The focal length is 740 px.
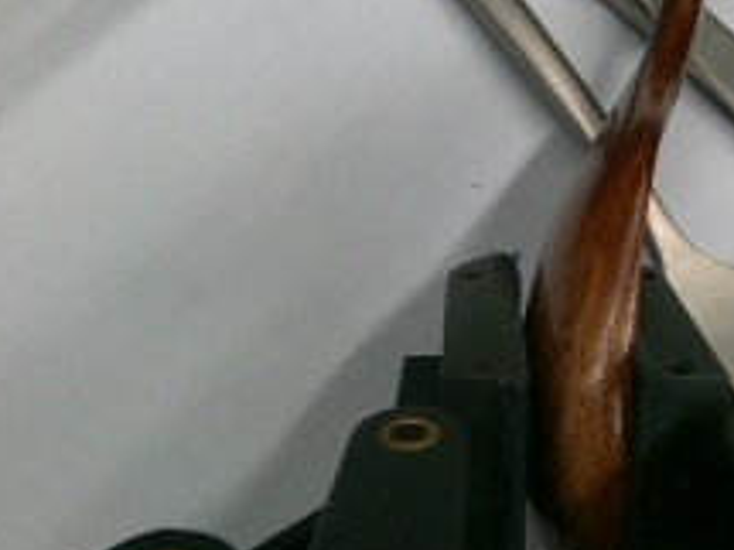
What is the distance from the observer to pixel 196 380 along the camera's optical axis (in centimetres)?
11.7

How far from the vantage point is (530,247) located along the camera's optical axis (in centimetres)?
11.6

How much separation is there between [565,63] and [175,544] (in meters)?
0.100

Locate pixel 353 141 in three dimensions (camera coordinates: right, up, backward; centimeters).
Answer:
(-0.2, 2.3, -12.9)

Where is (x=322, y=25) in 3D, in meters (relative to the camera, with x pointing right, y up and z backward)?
(-0.008, 0.046, -0.138)

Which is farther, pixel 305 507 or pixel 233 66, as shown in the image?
pixel 233 66

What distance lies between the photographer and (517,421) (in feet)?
0.247

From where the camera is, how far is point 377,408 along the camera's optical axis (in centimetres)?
11.3

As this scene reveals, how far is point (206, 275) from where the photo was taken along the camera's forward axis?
123 mm

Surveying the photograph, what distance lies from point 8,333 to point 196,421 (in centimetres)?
3.3

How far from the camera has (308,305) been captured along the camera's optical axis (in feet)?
0.392

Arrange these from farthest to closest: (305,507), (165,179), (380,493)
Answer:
(165,179) → (305,507) → (380,493)

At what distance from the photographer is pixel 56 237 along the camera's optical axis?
0.128m

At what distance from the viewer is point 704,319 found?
109 mm

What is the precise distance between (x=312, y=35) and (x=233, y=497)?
0.081 metres

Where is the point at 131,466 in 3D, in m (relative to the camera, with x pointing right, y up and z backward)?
(-0.034, -0.028, -0.114)

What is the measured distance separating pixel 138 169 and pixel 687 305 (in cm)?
9.3

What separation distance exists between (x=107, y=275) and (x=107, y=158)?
0.021 meters

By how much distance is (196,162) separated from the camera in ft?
0.428

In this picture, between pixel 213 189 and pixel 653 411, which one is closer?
pixel 653 411

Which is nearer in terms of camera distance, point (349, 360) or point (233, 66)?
point (349, 360)

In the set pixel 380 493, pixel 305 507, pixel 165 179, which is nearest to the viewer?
pixel 380 493
